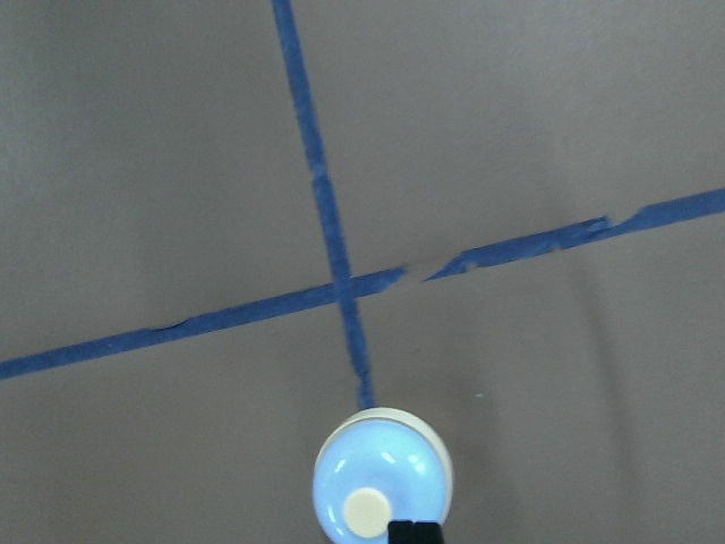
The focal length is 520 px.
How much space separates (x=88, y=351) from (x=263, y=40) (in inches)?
7.59

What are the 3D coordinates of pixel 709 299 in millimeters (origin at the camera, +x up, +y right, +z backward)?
(-13, 151, -228)

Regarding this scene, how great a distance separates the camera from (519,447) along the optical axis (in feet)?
0.794

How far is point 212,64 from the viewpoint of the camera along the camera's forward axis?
278 millimetres

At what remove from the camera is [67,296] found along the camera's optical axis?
0.293 meters

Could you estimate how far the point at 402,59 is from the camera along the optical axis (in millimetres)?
258

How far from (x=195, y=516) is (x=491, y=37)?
28.3cm

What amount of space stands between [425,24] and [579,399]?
192mm

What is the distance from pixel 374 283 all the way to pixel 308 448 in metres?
0.088

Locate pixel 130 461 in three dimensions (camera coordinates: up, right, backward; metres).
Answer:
(-0.103, -0.125, -0.282)

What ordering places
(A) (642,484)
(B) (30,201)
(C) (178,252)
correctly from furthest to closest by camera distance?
(B) (30,201)
(C) (178,252)
(A) (642,484)

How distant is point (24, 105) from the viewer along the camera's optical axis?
0.303 meters

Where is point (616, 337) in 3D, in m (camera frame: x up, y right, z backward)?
(-0.030, 0.113, -0.235)

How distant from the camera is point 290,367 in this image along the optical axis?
0.265 metres

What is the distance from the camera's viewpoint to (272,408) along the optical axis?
0.266 metres

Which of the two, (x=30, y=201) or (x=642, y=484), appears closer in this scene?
(x=642, y=484)

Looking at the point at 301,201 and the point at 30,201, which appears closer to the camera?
the point at 301,201

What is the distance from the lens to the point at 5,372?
11.78 inches

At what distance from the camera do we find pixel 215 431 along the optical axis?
0.892 ft

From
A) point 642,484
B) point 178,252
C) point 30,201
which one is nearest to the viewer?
point 642,484

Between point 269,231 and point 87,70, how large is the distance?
0.471 feet

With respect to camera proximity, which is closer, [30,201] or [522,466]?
[522,466]

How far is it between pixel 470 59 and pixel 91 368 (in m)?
0.257
